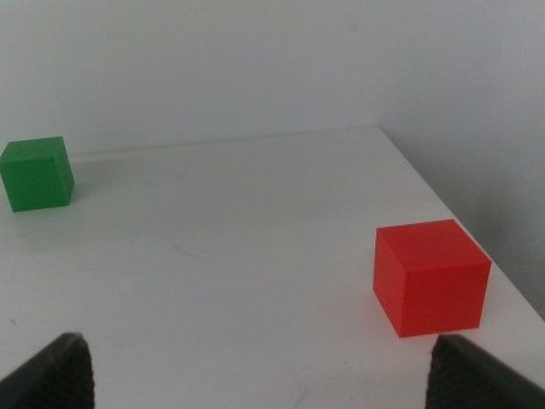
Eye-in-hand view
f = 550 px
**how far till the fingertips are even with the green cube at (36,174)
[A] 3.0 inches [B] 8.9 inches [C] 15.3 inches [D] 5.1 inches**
[C]

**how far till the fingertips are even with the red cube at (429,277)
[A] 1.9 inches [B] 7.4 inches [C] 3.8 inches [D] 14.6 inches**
[B]

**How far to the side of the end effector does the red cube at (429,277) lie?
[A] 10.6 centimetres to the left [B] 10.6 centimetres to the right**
[B]

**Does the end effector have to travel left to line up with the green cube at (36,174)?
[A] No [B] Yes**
[B]

